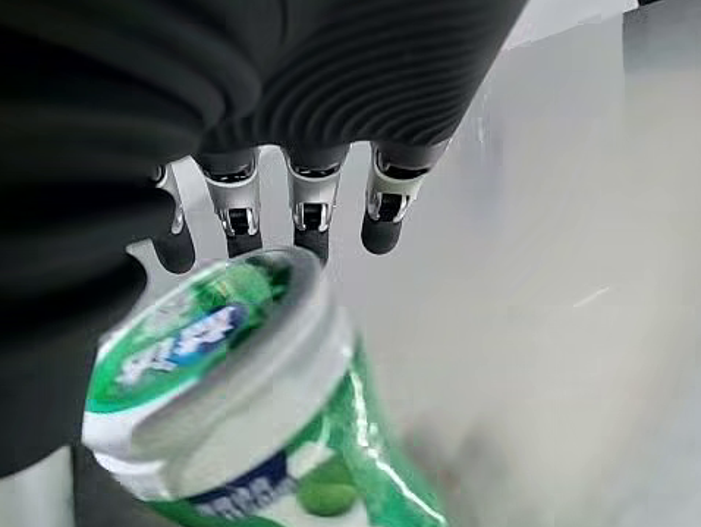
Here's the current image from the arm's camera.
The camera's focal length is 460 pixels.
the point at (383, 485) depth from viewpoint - 105 millimetres.
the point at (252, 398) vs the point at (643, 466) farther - The point at (643, 466).
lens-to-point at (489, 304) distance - 218 millimetres.
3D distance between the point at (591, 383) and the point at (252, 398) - 130 millimetres.
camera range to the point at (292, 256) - 116 millimetres.
